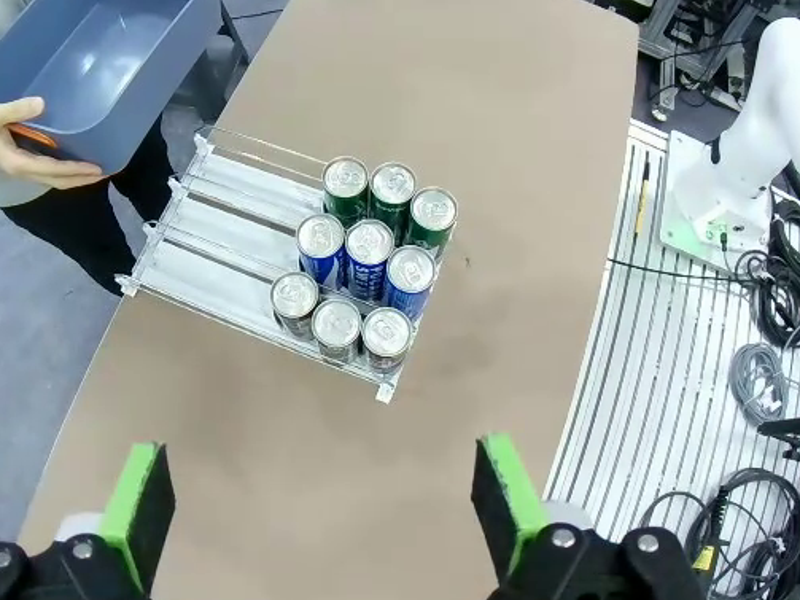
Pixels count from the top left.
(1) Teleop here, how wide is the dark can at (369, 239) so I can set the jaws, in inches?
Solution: 1.5 inches
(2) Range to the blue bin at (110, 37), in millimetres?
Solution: 645 millimetres
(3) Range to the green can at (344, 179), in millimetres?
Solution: 624 millimetres
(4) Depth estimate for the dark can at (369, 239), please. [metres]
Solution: 0.596 metres
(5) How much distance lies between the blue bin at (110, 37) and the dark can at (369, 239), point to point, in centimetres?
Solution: 41.1 centimetres
